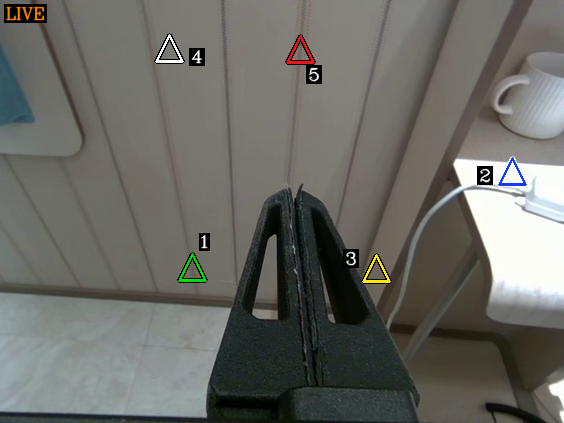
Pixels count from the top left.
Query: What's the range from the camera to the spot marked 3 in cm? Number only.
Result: 82.6
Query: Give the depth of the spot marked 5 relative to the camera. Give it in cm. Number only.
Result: 59.8
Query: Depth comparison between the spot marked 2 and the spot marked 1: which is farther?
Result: spot marked 1
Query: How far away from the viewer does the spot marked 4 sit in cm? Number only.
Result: 59.7
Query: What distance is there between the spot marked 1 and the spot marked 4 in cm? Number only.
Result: 57.4
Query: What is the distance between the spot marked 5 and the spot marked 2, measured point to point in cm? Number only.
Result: 34.8
